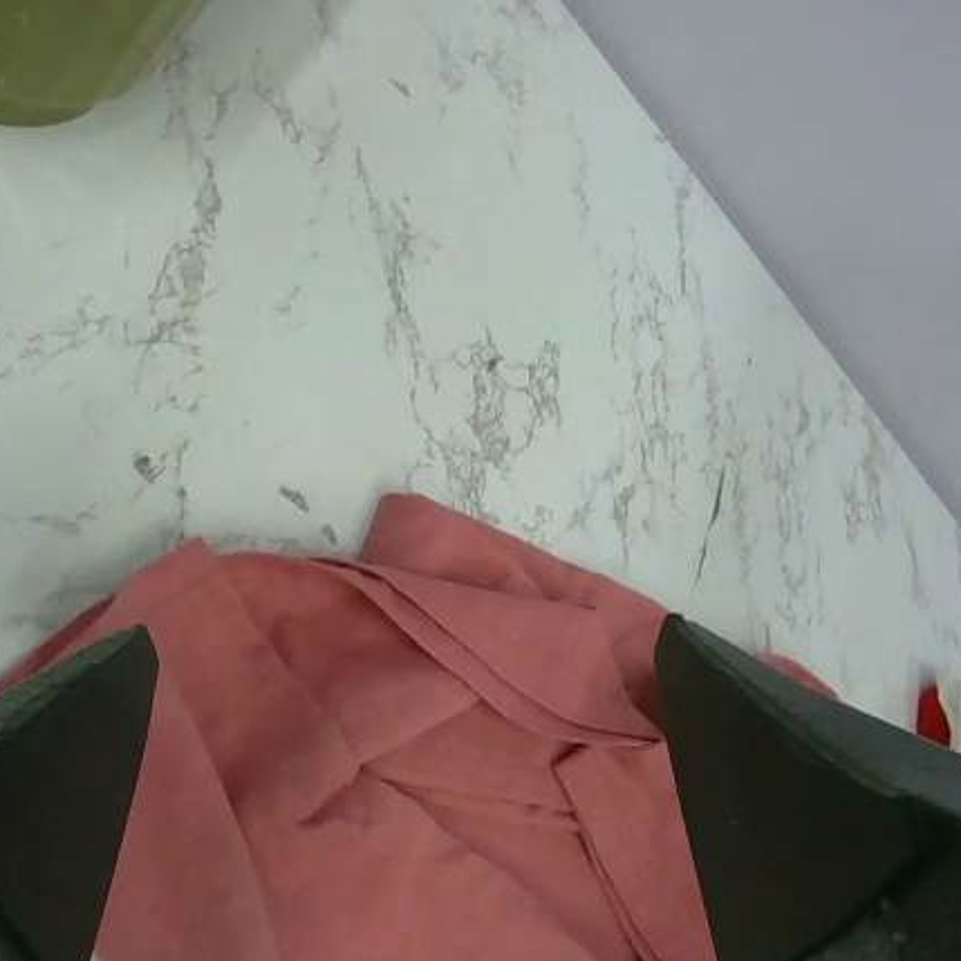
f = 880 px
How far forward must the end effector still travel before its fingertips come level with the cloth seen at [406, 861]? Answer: The cloth seen at [406, 861]: 38mm.
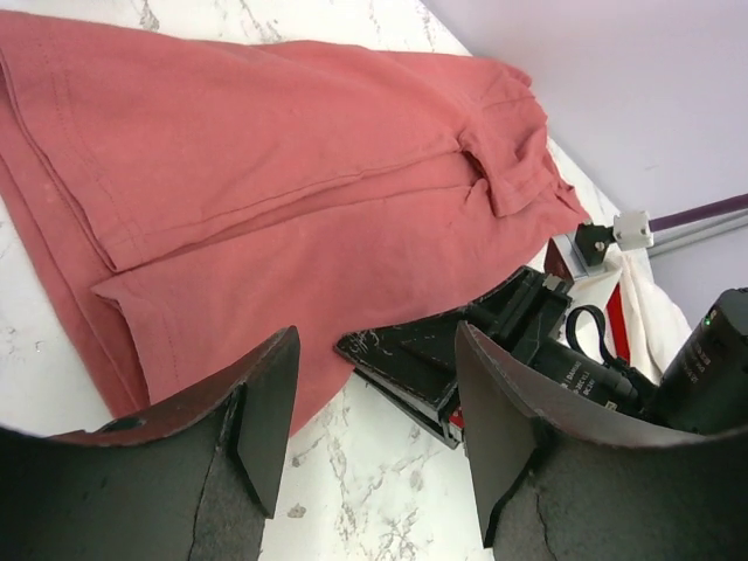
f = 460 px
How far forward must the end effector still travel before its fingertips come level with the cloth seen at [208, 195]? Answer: The cloth seen at [208, 195]: 128mm.
